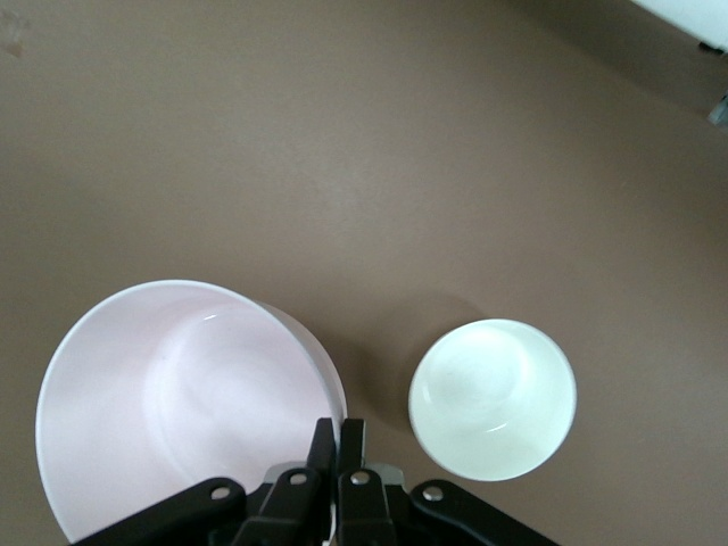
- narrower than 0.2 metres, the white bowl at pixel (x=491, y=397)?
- Yes
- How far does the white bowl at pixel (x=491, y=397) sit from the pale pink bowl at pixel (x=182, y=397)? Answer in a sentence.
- The distance of the pale pink bowl at pixel (x=182, y=397) from the white bowl at pixel (x=491, y=397) is about 0.242 metres.
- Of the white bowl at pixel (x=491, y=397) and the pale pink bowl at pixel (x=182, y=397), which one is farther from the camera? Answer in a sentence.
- Ranking the pale pink bowl at pixel (x=182, y=397) and the white bowl at pixel (x=491, y=397) by depth, the farther comes out as the white bowl.
